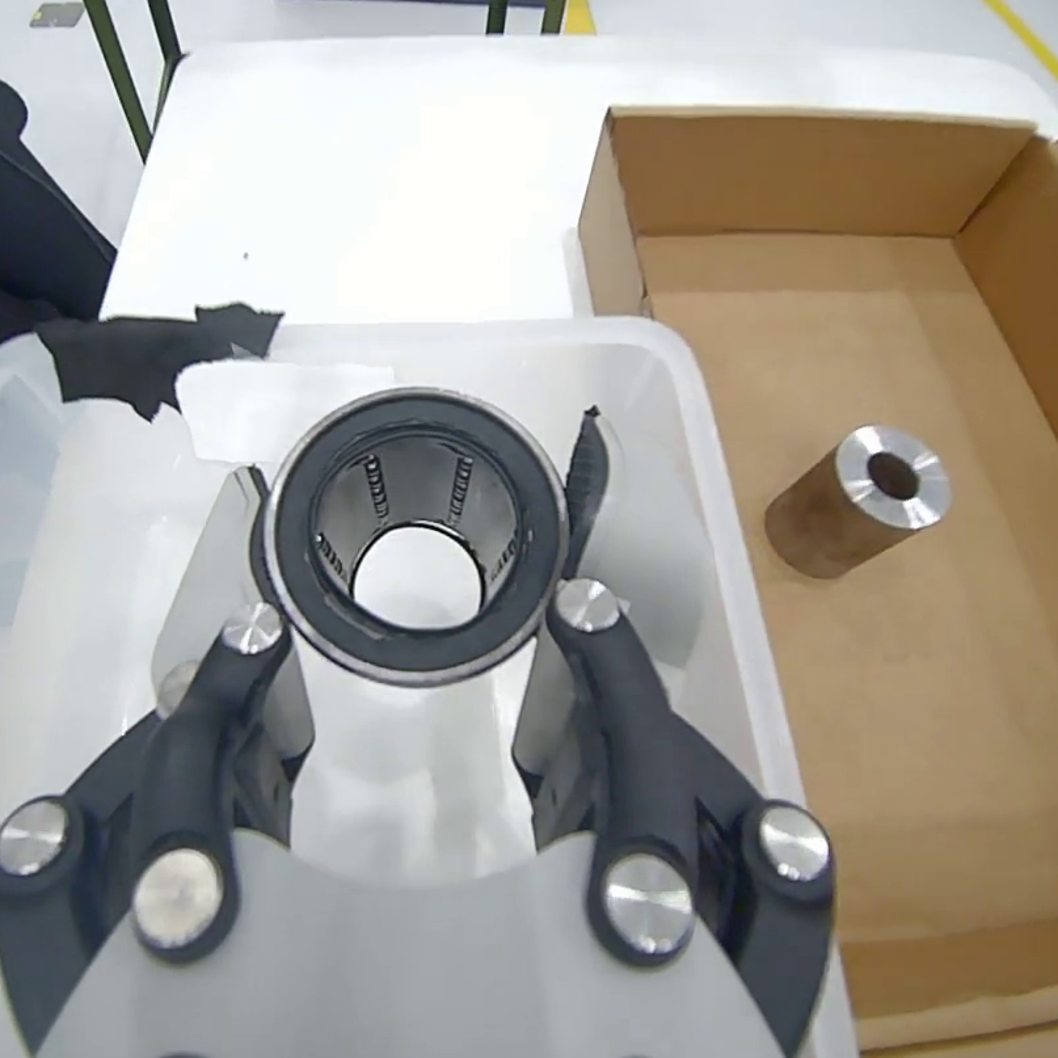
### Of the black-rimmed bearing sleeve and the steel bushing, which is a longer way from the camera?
the steel bushing

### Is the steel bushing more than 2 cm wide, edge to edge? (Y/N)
Y

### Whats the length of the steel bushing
6.2 cm

